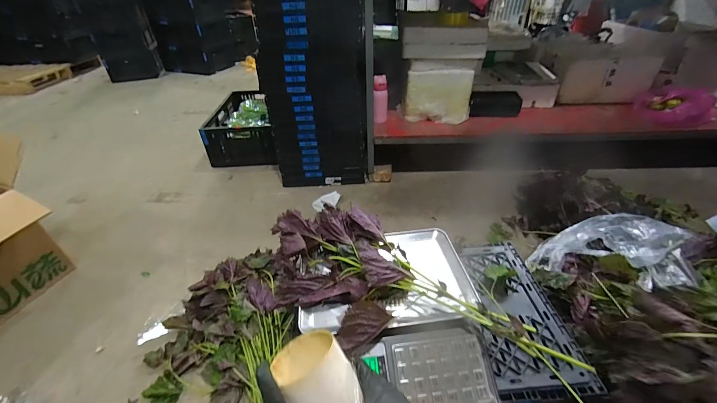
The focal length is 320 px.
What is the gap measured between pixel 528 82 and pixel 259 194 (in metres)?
1.418

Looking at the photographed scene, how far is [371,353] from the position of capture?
56.2 cm

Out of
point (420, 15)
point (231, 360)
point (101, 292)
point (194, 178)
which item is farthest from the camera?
point (194, 178)

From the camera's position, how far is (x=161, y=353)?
85.9 centimetres

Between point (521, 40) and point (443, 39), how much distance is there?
2.217 feet

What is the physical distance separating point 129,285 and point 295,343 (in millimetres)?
969

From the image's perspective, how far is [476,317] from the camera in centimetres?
55.4

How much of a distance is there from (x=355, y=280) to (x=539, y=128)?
1382mm

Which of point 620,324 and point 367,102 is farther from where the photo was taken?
point 367,102

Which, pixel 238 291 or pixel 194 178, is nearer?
pixel 238 291

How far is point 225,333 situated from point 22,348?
568 millimetres

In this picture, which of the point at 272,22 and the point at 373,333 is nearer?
the point at 373,333

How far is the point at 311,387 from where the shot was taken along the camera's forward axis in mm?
292

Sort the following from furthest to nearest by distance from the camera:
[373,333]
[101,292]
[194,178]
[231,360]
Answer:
[194,178], [101,292], [231,360], [373,333]

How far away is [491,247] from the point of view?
0.875 m

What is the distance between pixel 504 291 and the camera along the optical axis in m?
0.771

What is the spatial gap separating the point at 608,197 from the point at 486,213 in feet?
1.402

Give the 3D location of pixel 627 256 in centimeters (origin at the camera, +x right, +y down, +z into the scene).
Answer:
(77.2, 15.9, 90.8)

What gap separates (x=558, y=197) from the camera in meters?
1.142

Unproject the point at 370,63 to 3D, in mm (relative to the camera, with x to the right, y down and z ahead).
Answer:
(45, -541, 1236)

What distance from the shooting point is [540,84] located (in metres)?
1.550

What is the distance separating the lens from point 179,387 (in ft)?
2.604

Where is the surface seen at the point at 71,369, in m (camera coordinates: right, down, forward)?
(-0.762, 0.445, 0.840)
